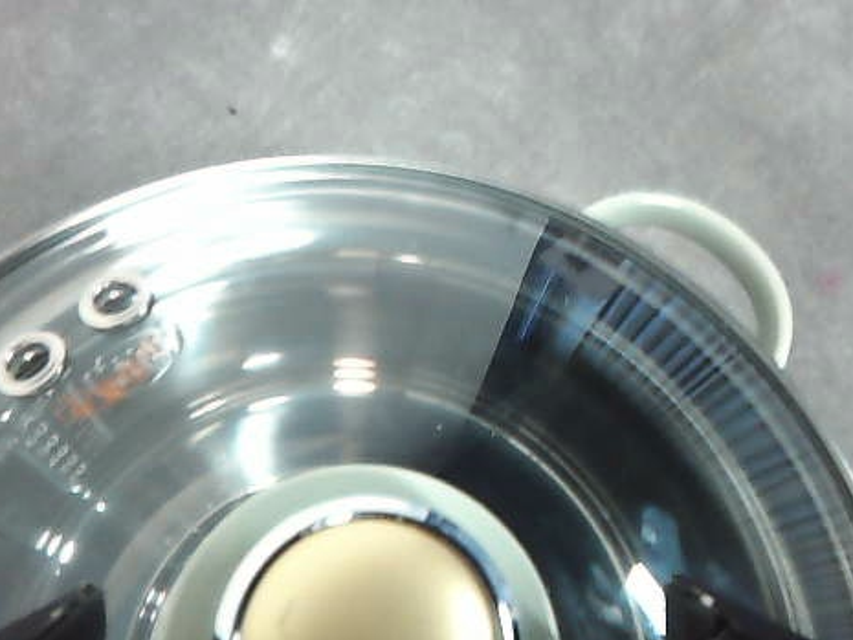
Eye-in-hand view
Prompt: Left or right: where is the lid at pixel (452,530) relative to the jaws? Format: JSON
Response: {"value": "right"}

